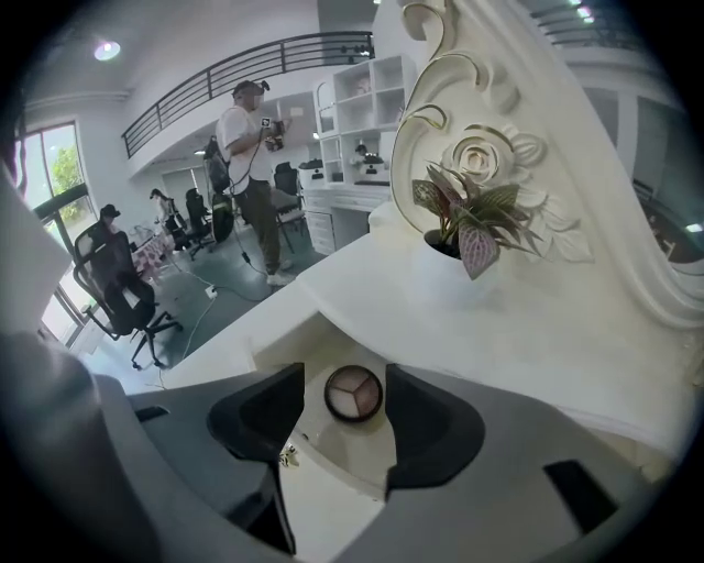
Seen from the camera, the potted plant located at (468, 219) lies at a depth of 3.4 inches.
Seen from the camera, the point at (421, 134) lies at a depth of 4.8 inches.
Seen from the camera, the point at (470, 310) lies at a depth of 4.4 inches.
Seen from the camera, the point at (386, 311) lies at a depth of 4.8 inches.
